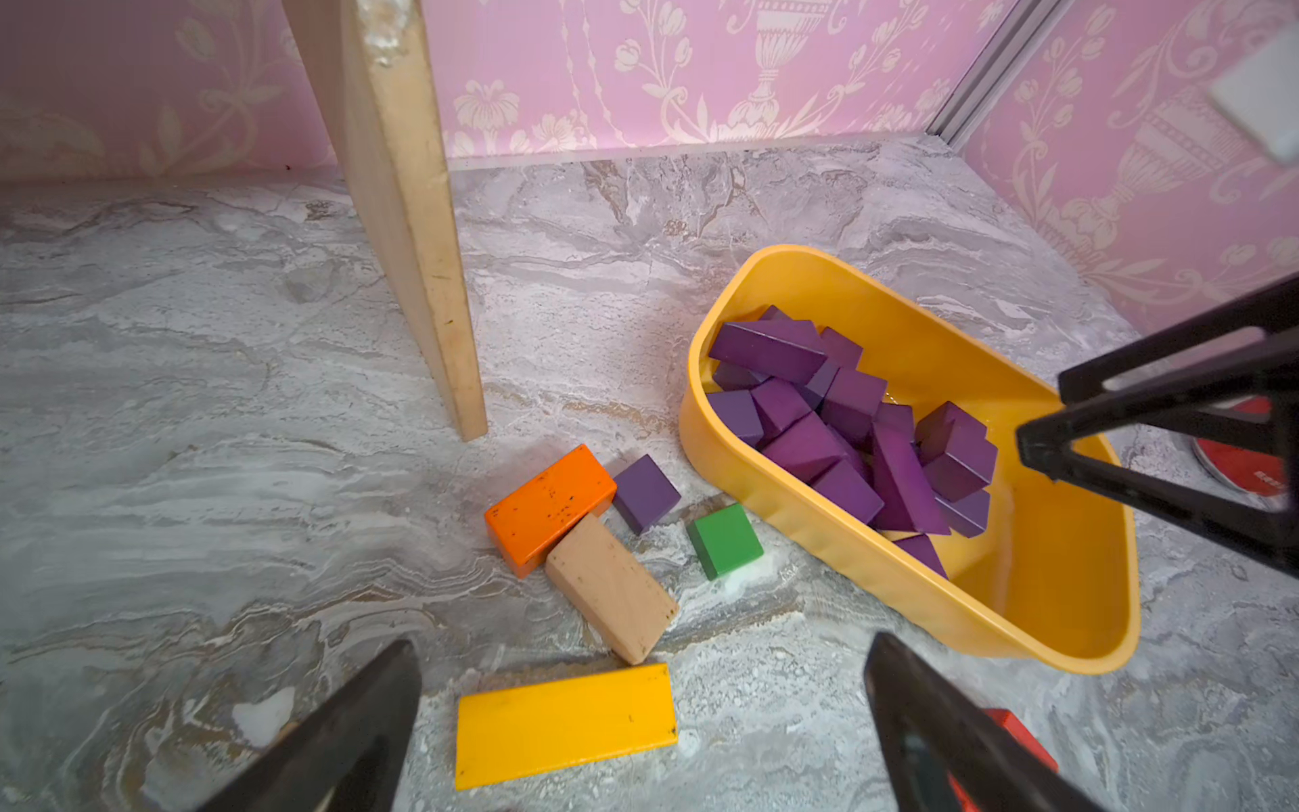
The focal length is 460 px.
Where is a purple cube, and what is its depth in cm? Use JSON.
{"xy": [645, 493], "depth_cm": 24.8}
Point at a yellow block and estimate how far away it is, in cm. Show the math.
Pixel: (566, 724)
Edge pixels: (457, 744), (672, 701)
Size in the image = sqrt((672 - 457)^2 + (744 - 701)^2) = 219 px
Physical size: about 8.9 cm
Depth = focal length * physical size / size in the image = 460 * 8.9 / 219 = 18.7 cm
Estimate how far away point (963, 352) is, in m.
0.290
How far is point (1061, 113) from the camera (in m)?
0.523
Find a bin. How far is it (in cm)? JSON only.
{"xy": [1055, 598], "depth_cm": 24.6}
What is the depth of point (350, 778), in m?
0.079
